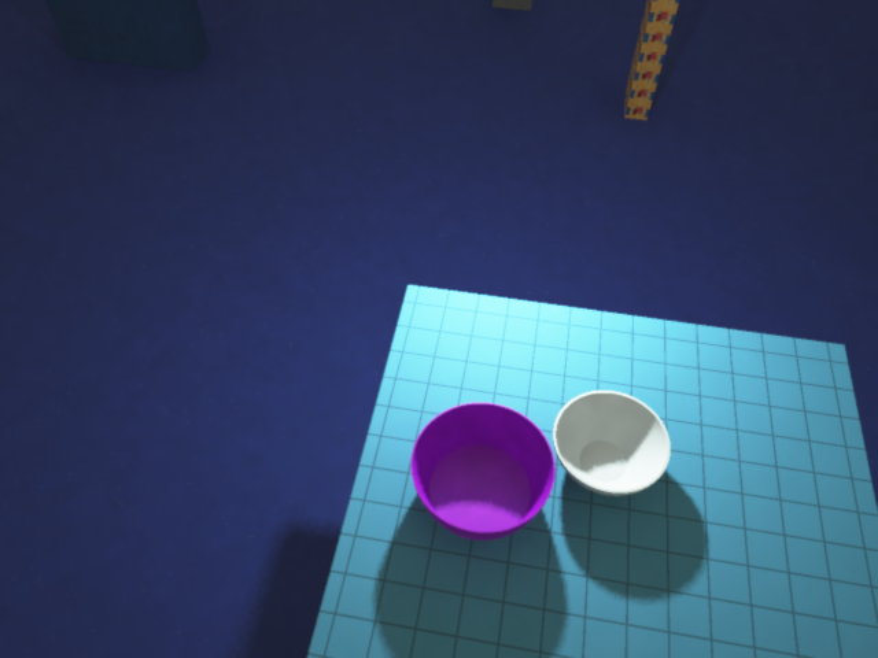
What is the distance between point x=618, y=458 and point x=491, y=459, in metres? 0.187
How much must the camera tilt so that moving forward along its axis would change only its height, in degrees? 38
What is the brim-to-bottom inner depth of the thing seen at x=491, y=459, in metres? 0.081
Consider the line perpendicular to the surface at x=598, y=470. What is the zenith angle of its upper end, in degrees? 1
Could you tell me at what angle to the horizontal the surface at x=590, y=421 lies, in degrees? 49
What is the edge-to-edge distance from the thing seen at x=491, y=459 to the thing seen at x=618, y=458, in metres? 0.012
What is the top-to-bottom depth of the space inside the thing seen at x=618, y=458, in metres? 0.065
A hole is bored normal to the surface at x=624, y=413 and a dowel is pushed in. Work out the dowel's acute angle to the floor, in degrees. 31
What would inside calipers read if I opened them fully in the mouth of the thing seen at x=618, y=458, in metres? 0.156
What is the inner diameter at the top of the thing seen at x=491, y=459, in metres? 0.190
